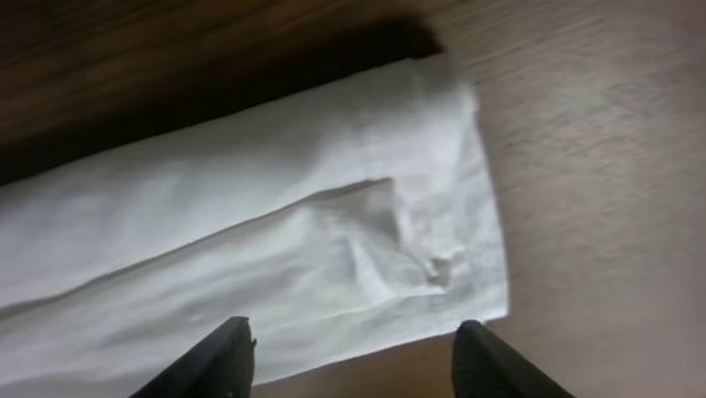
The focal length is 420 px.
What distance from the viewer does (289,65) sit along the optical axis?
131 mm

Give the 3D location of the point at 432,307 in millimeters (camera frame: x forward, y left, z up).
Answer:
(188, -35, -48)

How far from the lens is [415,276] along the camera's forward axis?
0.171m

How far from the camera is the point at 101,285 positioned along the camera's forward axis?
170 mm

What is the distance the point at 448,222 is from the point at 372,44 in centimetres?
7.2

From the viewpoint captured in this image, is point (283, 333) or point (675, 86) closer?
point (675, 86)

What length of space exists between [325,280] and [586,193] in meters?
0.110

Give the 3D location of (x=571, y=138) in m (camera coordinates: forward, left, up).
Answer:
(0.153, -0.080, 0.022)

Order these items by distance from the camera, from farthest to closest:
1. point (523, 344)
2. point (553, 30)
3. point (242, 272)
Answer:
1. point (523, 344)
2. point (242, 272)
3. point (553, 30)

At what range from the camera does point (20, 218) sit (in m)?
0.154

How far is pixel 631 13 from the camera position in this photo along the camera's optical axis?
0.127m

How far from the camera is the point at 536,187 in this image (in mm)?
165

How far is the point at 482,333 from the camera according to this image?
0.277ft

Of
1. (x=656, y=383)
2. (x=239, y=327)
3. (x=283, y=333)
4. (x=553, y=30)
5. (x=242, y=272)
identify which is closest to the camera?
(x=239, y=327)

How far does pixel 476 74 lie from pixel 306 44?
0.056 metres

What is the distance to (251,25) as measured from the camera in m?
0.123

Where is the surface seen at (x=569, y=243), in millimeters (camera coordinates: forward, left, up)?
(184, -95, -19)

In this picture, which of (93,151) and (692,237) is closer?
(93,151)

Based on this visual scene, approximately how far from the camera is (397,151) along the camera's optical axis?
0.134m

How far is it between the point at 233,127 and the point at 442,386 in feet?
0.642

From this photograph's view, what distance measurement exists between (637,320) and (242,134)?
0.220m

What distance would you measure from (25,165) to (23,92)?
0.096 ft

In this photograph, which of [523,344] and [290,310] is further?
[523,344]
